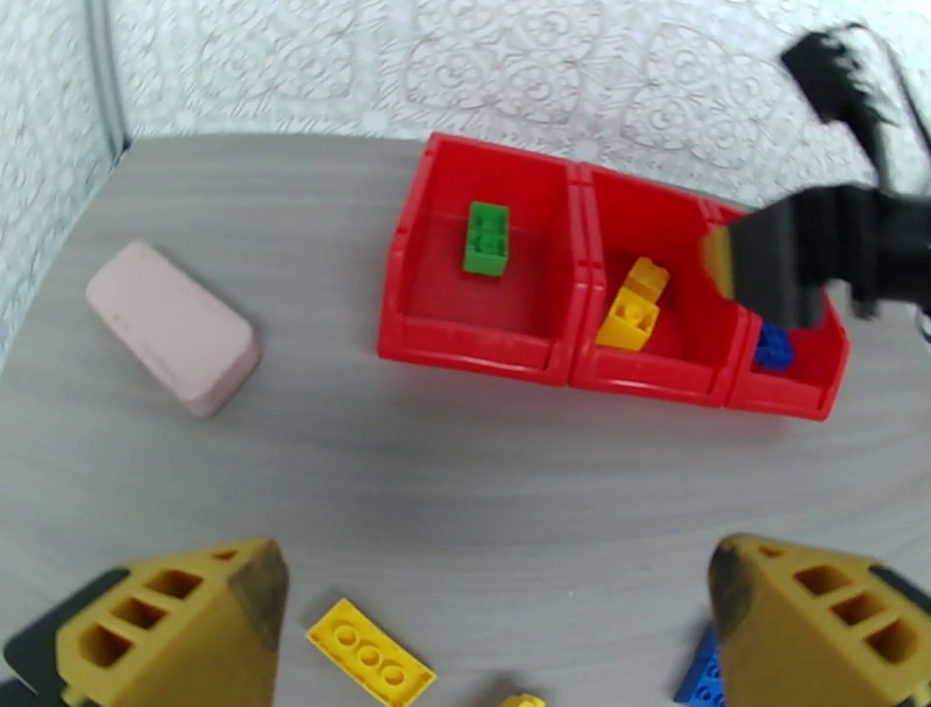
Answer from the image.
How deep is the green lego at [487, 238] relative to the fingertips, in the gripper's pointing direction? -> 12.3 inches
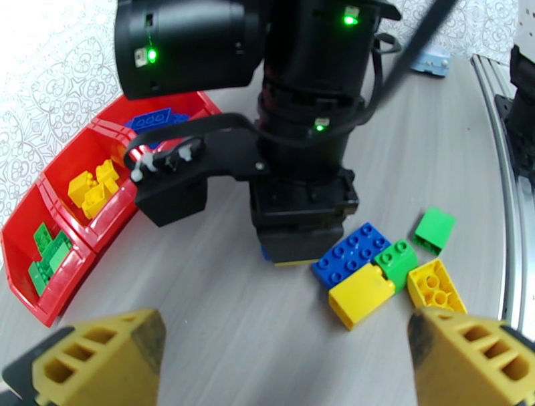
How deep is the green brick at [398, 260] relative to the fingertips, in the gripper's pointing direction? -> 3.8 inches
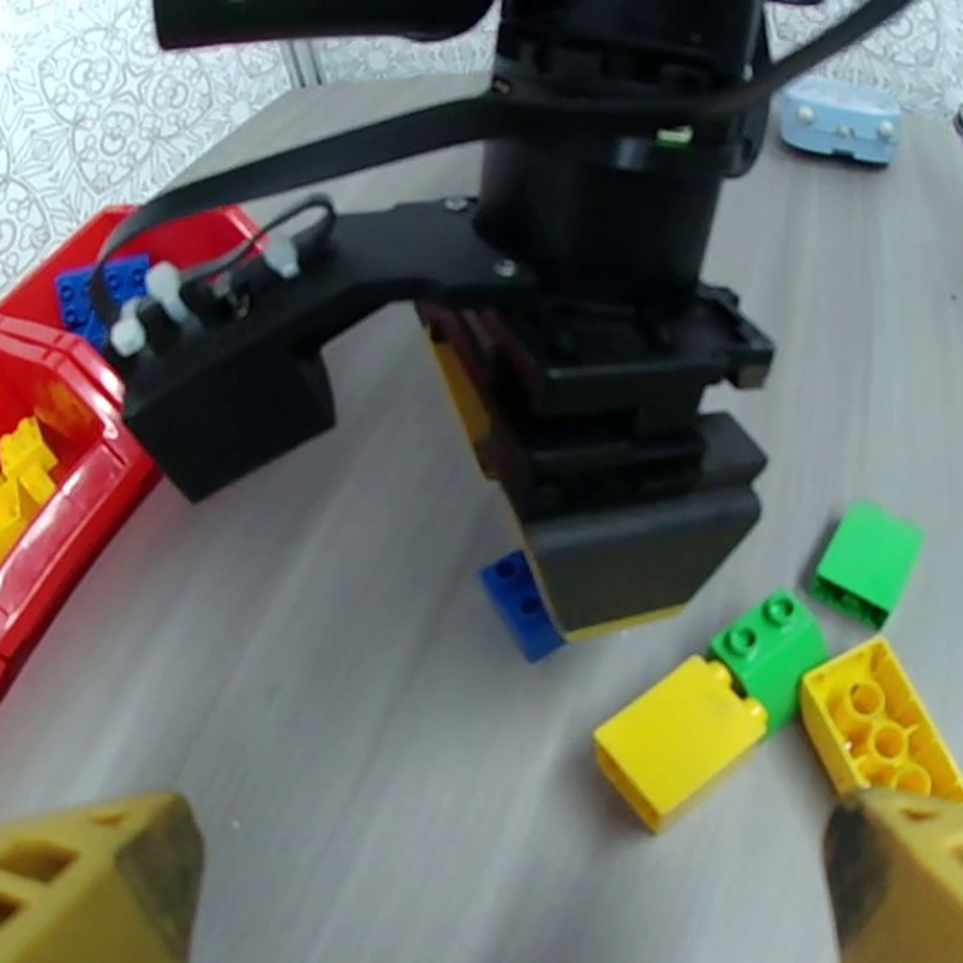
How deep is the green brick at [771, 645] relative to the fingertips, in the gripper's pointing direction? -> 3.9 inches
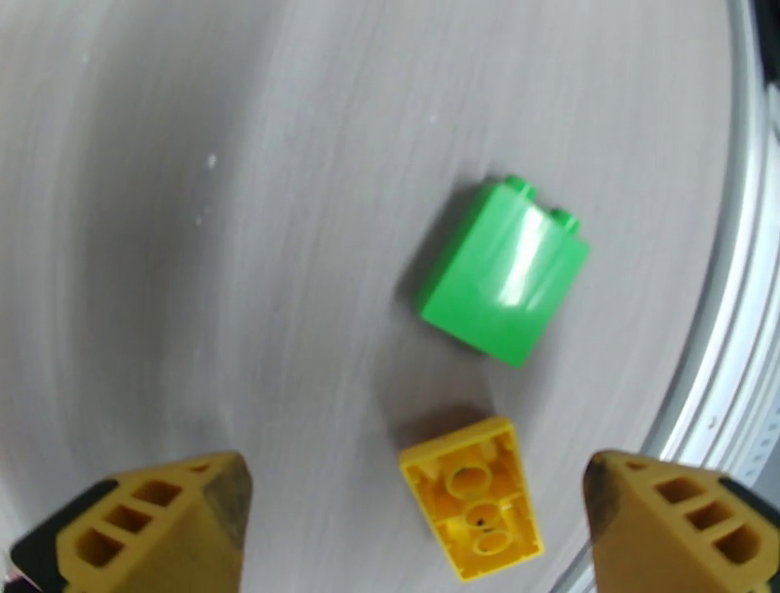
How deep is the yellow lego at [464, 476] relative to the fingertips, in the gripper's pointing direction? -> 0.4 inches
